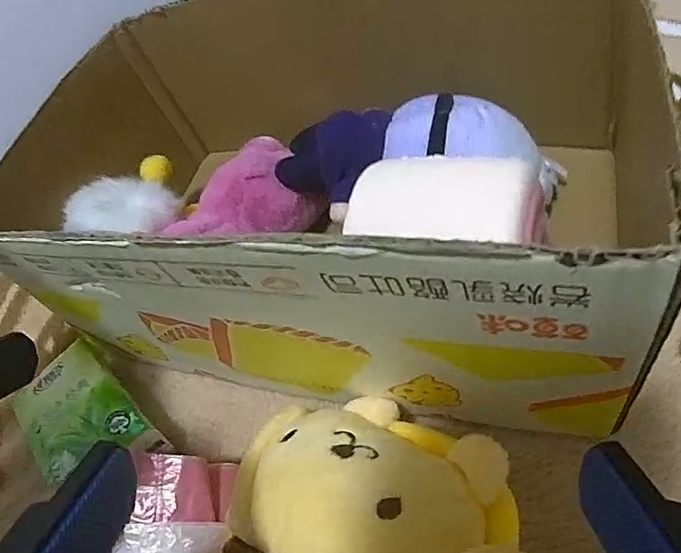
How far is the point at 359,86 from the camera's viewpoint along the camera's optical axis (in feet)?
0.78

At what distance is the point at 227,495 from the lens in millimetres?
172

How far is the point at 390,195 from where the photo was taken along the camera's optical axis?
13.6 cm

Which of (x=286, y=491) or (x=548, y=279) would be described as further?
(x=286, y=491)

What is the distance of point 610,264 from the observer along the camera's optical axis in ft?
0.27

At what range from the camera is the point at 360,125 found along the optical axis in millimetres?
205

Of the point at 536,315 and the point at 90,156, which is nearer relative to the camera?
the point at 536,315

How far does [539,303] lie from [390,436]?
67mm

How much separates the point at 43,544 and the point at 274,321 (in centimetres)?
8.7

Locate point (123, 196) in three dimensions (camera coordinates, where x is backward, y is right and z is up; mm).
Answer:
(-223, -98, 36)

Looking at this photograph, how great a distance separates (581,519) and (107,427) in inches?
6.98

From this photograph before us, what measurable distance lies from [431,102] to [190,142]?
16.2 cm

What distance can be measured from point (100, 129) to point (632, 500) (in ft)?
0.86

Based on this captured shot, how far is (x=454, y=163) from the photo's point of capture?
5.44 inches

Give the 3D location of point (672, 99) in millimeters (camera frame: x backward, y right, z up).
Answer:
(-93, 71, 39)

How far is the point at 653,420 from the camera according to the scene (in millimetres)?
155

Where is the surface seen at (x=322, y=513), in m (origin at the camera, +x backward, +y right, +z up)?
(-0.118, -0.005, -0.057)

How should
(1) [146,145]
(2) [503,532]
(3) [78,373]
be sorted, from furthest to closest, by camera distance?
(1) [146,145]
(3) [78,373]
(2) [503,532]

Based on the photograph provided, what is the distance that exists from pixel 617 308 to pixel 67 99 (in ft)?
0.79

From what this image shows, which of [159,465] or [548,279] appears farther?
[159,465]

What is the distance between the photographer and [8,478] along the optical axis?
0.743 feet

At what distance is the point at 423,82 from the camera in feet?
0.74

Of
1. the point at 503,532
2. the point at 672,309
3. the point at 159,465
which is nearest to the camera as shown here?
the point at 672,309
